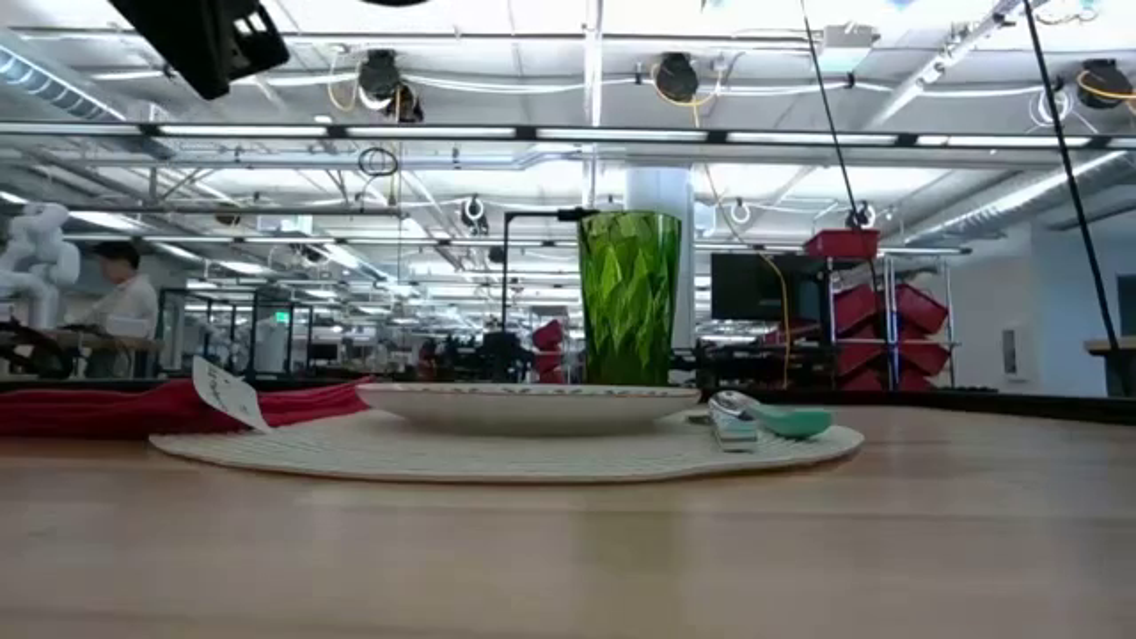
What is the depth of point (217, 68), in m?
0.25
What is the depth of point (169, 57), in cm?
24.8
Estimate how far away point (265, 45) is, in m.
0.35
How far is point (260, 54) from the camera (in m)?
0.35
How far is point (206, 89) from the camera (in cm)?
25.4
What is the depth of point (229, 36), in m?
0.33
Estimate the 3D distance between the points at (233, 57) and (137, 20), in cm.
10.5
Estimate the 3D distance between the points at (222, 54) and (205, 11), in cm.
1.7
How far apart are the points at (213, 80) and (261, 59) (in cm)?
12.0
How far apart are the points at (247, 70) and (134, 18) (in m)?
0.11
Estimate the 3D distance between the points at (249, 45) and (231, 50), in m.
0.02
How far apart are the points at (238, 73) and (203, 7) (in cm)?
10.3
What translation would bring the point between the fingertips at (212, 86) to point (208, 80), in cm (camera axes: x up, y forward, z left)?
0.1, -0.4, -0.1
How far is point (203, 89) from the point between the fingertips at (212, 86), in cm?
0.4
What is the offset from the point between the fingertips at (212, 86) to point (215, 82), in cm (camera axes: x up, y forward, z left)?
0.0, -0.3, -0.3
